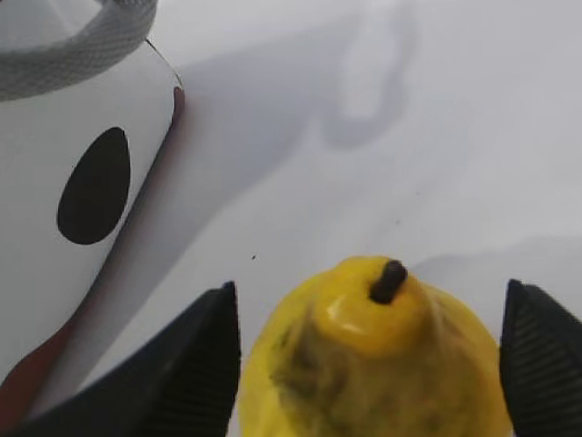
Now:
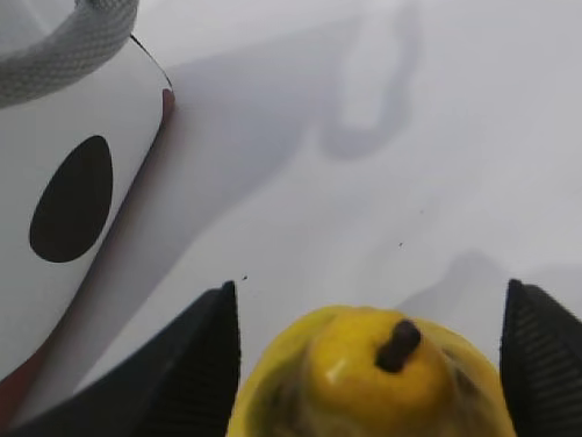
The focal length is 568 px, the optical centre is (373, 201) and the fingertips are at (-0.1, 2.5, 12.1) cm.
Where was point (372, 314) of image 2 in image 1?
[366, 258]
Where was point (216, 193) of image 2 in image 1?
[225, 182]
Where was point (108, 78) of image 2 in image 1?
[124, 75]
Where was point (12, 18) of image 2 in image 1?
[40, 18]
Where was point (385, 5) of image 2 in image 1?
[382, 3]
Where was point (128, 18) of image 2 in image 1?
[149, 13]
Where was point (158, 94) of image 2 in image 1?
[170, 92]
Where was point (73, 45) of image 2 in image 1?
[103, 38]
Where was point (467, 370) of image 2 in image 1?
[453, 317]
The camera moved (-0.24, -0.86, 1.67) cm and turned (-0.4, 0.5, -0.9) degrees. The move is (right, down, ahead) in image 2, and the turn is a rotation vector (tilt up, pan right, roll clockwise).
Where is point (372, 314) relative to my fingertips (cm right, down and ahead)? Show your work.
Same point in image 1: (366, 258)
Lens distortion: small
With the camera's turn undone = (366, 258) rotated by (0.4, -0.5, 0.9) degrees = (360, 254)
Parallax in y = 254 - 314 = -60 px
Pixels from centre = 254 - 201 = 53 px
Depth = (focal length × move down - pixels from centre × move ahead) / parallax = (568 × (-0.86) - 53 × 1.67) / (-60) = (-488.48 - 88.51) / (-60) = -576.99 / (-60) = 9.6 cm
Right of the camera = (x - centre x) × depth / focal length = (372 - 373) × 9.6 / 568 = 0.0 cm
Down from the camera = (y - centre y) × depth / focal length = (314 - 201) × 9.6 / 568 = 1.9 cm
Offset = (right, down, depth) - fingertips = (0.0, 1.9, 9.6) - (-0.1, 2.5, 12.1) = (0.1, -0.6, -2.5) cm
If I closed now, would that point be between the fingertips? maybe
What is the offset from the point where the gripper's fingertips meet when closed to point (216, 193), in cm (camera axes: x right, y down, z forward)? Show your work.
Same point in image 1: (225, 182)
Lens distortion: small
With the camera's turn undone = (225, 182) rotated by (0.4, -0.5, 0.9) degrees = (220, 176)
Parallax in y = 176 - 193 = -17 px
Pixels from centre = 176 - 201 = -25 px
Depth = (focal length × move down - pixels from centre × move ahead) / parallax = (568 × (-0.86) - (-25) × 1.67) / (-17) = (-488.48 - (-41.75)) / (-17) = -446.73 / (-17) = 26.3 cm
Right of the camera = (x - centre x) × depth / focal length = (216 - 373) × 26.3 / 568 = -7.3 cm
Down from the camera = (y - centre y) × depth / focal length = (193 - 201) × 26.3 / 568 = -0.4 cm
Offset = (right, down, depth) - fingertips = (-7.3, -0.4, 26.3) - (-0.1, 2.5, 12.1) = (-7.2, -2.9, 14.2) cm
If I closed now, would that point be between the fingertips? no
